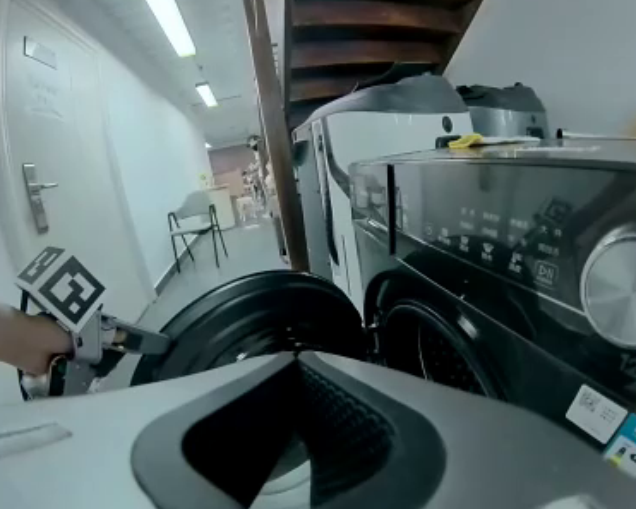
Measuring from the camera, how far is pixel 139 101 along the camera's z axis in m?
2.011

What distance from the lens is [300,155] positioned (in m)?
1.020

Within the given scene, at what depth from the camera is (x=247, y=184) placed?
12.618 feet

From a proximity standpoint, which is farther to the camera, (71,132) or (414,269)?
(71,132)

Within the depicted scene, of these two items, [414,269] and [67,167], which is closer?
[414,269]

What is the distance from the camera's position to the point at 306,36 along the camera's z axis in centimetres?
115.7

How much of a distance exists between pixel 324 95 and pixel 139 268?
6.304 ft

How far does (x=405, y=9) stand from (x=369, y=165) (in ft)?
4.921

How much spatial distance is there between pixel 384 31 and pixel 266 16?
2.632ft

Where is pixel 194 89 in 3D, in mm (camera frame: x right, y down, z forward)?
(-1938, -2581, 3364)

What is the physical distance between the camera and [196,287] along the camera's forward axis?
6.842 ft

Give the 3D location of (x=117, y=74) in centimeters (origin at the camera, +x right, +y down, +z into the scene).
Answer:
(-173.0, -153.3, 156.6)

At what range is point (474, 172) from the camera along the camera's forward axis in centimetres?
19.6

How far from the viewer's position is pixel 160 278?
2.161 meters

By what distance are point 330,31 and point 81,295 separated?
5.272 ft

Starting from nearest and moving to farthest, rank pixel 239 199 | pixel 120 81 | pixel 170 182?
pixel 120 81
pixel 170 182
pixel 239 199

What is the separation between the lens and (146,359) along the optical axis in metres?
0.300

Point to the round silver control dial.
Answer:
(635, 285)
